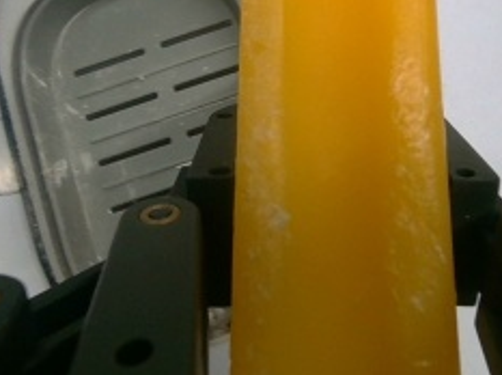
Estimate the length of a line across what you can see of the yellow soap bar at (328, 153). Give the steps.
Real span ≈ 3.3 cm
Opposite edges: (238, 153), (444, 153)
Apparent span = 444 − 238 = 206 px
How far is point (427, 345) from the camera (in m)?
0.068
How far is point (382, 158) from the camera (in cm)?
7.3
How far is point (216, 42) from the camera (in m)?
0.159
